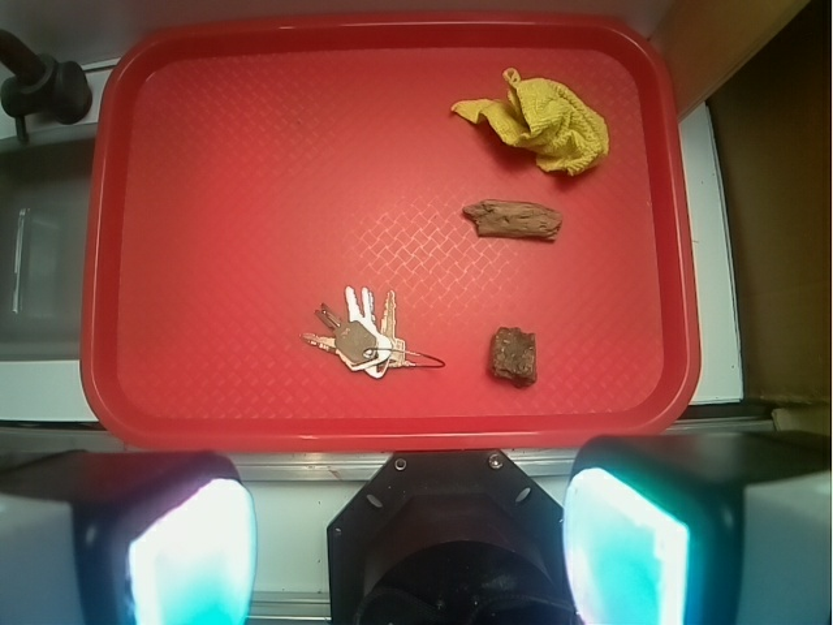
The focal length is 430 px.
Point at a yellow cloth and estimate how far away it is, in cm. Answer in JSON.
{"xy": [548, 119], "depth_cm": 26.6}
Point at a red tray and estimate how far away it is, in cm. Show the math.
Pixel: (207, 417)
Edge pixels: (88, 238), (687, 231)
Apparent size = sqrt((687 - 88)^2 + (238 - 231)^2) = 599 px
Physical size: about 41.4 cm
Distance from the camera = focal length * physical size / apparent size = 430 * 41.4 / 599 = 29.7 cm
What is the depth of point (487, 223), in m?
0.297
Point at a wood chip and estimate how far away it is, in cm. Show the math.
Pixel: (512, 219)
Edge pixels: (464, 216), (562, 224)
Apparent size = sqrt((562 - 464)^2 + (224 - 216)^2) = 98 px
Physical size: about 6.7 cm
Distance from the camera = focal length * physical size / apparent size = 430 * 6.7 / 98 = 29.4 cm
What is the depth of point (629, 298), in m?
0.294
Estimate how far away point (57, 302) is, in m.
0.303
